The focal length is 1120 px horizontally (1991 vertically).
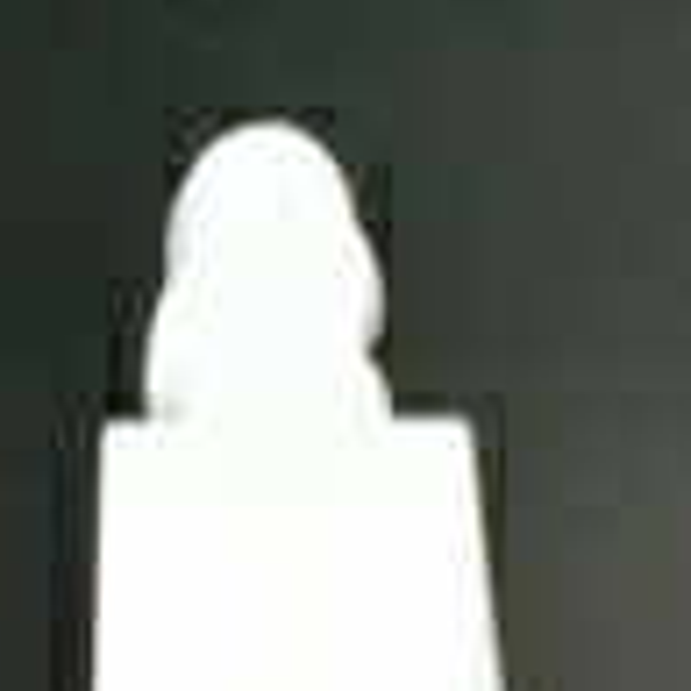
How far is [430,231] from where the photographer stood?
144 millimetres

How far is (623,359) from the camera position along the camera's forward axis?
0.458 ft

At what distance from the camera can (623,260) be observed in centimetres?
14.6

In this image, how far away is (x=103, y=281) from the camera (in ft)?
0.447

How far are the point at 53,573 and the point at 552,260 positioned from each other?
0.216ft

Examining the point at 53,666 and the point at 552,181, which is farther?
the point at 552,181

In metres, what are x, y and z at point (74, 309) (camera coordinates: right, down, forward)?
(-0.033, -0.002, 0.134)

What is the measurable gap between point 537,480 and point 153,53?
0.061m

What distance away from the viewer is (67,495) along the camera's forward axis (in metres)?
0.124

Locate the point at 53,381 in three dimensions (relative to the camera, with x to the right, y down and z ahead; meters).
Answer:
(-0.034, 0.002, 0.129)

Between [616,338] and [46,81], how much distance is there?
7.6cm

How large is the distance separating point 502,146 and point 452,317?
0.019 meters

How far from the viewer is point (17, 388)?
12.9 centimetres

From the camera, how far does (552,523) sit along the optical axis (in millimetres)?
129

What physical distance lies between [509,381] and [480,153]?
0.022 metres

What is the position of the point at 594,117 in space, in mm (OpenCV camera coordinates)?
(33, -17, 156)

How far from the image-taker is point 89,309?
0.134 m

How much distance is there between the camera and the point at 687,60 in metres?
0.162
